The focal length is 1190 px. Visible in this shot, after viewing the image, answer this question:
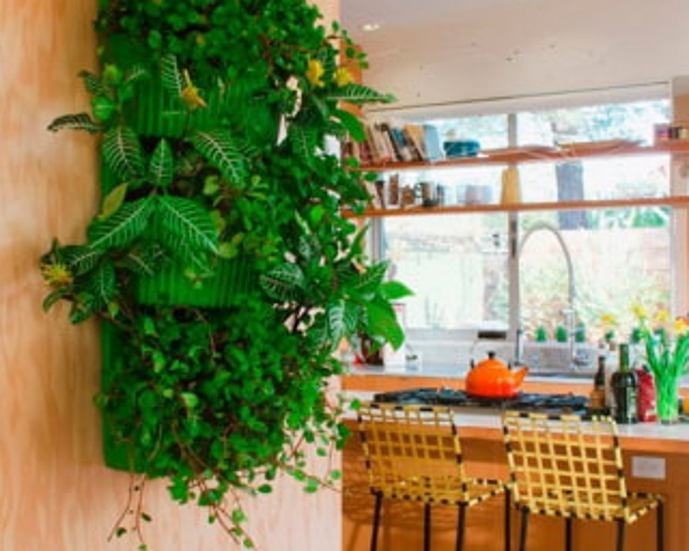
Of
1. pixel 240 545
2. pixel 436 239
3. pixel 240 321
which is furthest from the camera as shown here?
pixel 436 239

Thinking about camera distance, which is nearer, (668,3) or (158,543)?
(158,543)

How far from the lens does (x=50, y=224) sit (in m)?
2.16

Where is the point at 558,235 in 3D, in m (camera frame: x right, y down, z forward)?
(1.24, -0.23, 6.90)

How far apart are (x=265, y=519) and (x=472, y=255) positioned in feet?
15.5

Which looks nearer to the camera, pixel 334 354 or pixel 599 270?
pixel 334 354

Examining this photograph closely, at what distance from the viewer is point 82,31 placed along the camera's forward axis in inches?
88.2

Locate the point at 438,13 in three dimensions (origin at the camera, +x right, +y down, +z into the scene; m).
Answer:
(0.55, -1.54, 7.06)

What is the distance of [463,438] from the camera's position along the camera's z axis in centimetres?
393

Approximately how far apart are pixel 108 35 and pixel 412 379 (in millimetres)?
4019

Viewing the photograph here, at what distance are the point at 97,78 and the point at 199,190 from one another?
0.27 metres

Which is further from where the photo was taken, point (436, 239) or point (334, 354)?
point (436, 239)

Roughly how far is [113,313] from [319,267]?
389mm

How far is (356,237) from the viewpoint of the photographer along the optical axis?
234 centimetres

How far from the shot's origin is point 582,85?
6605 mm

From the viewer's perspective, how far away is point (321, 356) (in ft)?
7.41

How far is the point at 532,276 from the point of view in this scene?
7.00 metres

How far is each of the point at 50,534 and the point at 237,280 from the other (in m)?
0.58

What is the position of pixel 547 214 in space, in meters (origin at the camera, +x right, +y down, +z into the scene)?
(1.19, -0.36, 6.93)

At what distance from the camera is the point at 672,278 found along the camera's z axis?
6332 mm

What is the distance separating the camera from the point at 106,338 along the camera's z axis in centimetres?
225

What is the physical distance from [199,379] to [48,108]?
1.85 feet

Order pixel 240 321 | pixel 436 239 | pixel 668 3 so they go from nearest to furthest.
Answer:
pixel 240 321
pixel 668 3
pixel 436 239
